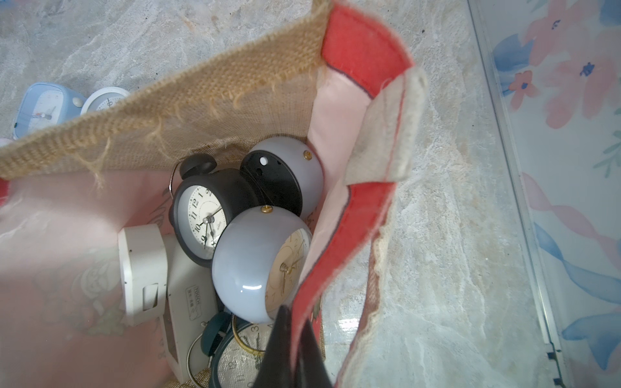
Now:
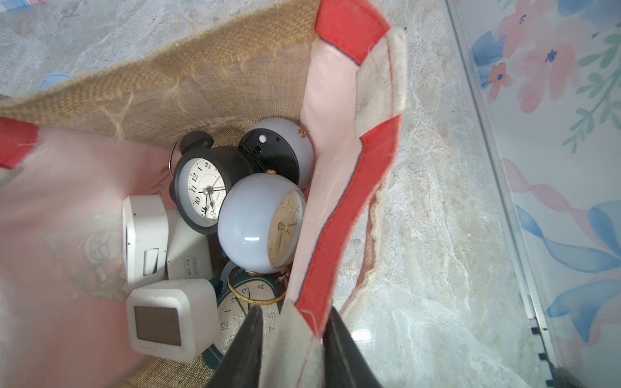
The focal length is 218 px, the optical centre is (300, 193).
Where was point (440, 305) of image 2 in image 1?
[454, 331]
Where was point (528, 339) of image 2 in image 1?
[545, 367]
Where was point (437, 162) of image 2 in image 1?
[454, 180]
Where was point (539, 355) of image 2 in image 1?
[554, 381]
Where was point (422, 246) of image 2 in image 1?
[437, 270]
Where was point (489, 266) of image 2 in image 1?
[507, 292]
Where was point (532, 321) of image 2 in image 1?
[548, 347]
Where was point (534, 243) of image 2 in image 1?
[553, 266]
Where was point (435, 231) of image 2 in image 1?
[451, 254]
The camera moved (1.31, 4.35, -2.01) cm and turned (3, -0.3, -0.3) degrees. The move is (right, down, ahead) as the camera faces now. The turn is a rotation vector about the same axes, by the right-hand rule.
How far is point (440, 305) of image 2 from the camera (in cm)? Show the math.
In image 1: (454, 331)
Lens distortion: small, but non-square pixels can throw off triangulation
Depth ≈ 29.6 cm
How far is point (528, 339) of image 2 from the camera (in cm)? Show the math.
In image 1: (545, 367)
Lens distortion: small, but non-square pixels can throw off triangulation
Depth ≈ 28.4 cm
